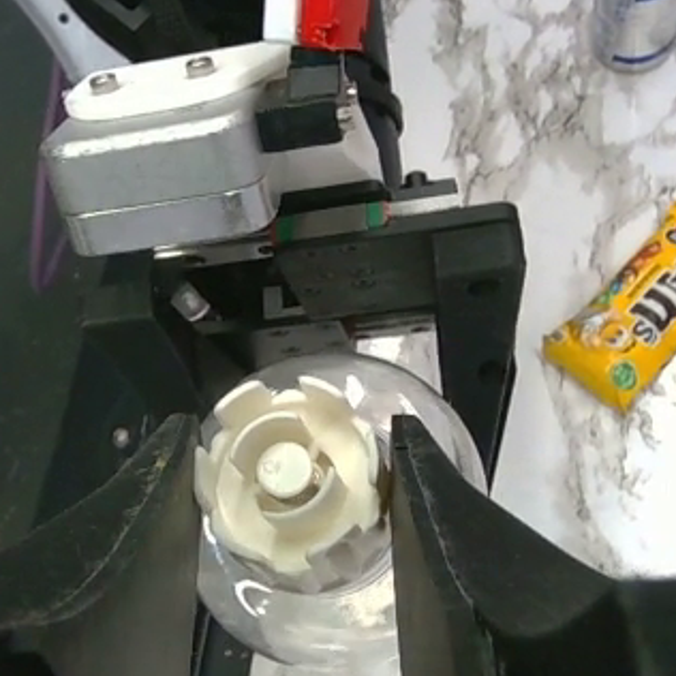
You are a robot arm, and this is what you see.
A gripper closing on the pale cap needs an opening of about 1.2 inches.
